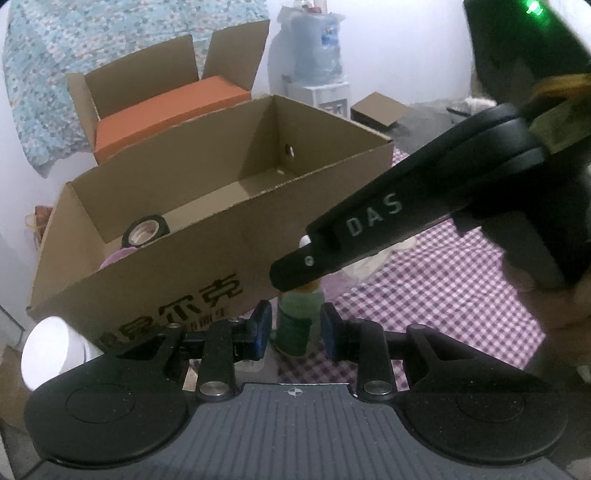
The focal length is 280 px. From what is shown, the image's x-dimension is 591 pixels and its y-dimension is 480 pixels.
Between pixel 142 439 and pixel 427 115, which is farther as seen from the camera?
pixel 427 115

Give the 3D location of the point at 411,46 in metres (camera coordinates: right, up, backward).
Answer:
(0.848, 1.473, -1.558)

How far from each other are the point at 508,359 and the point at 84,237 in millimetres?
441

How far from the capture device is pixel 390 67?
1.60 m

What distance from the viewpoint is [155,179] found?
0.31 meters

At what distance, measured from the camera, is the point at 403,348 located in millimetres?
91

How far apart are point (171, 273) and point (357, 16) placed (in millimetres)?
1836

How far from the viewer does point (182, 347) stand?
8.9cm

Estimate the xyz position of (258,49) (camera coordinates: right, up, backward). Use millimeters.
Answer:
(-100, 486, -567)

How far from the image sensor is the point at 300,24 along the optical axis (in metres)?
1.03

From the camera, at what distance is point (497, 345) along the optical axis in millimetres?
177

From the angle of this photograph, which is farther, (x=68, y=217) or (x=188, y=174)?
(x=188, y=174)

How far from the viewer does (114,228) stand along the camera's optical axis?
313mm

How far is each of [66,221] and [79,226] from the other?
0.03 m

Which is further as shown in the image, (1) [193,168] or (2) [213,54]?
(2) [213,54]

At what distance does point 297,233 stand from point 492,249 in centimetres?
21.7

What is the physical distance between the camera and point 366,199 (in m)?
0.08
